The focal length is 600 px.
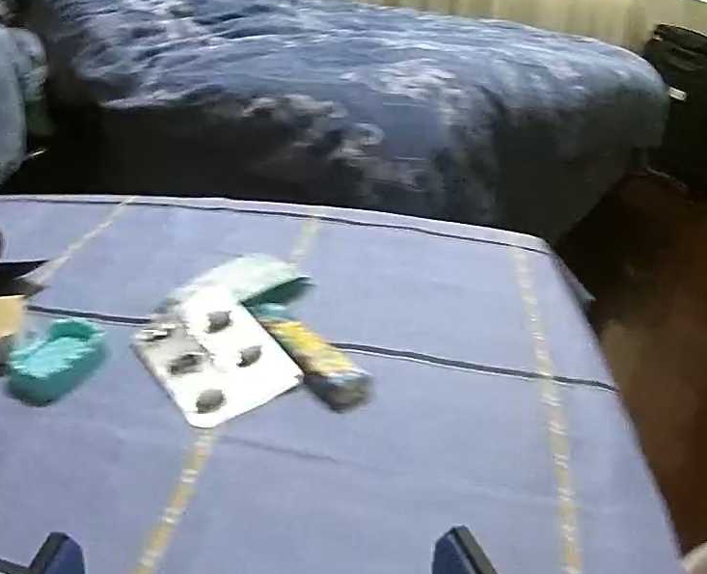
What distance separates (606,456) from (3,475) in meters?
0.275

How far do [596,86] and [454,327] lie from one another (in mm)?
887

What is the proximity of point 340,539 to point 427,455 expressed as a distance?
0.060m

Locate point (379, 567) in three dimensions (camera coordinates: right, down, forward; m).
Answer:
(0.012, 0.099, 0.195)

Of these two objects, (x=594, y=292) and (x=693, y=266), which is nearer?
(x=594, y=292)

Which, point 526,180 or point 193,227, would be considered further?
point 526,180

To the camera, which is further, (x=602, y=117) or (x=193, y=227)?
(x=602, y=117)

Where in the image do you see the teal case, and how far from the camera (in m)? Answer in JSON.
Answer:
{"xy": [55, 360], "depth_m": 0.267}

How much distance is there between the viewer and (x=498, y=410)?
0.913 ft

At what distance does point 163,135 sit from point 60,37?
292 mm

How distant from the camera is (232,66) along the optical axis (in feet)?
2.385

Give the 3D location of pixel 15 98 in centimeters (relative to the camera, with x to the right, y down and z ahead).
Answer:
(-47.8, -29.8, 74.2)

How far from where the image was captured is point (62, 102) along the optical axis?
82.2 centimetres

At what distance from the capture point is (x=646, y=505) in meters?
0.233

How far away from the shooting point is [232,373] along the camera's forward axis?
277 millimetres

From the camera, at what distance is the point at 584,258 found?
1703mm

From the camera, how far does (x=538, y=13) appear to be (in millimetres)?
2850

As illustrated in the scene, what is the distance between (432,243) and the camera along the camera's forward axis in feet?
1.437
